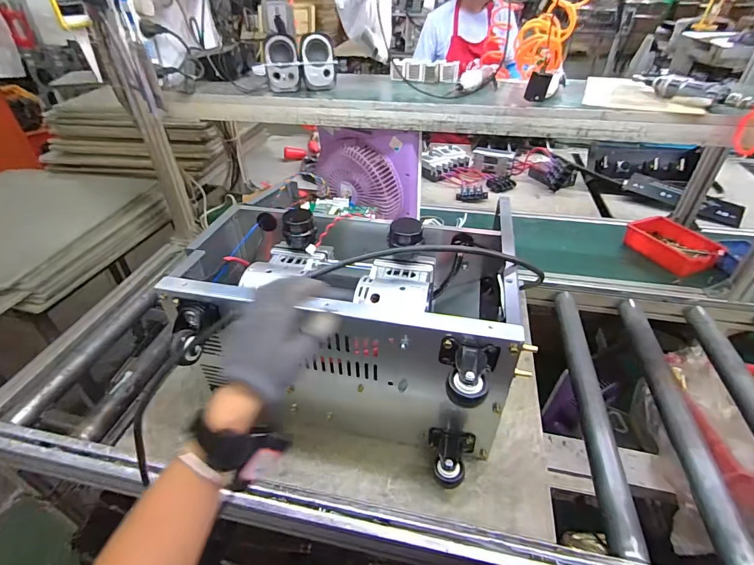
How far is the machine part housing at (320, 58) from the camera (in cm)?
93.8
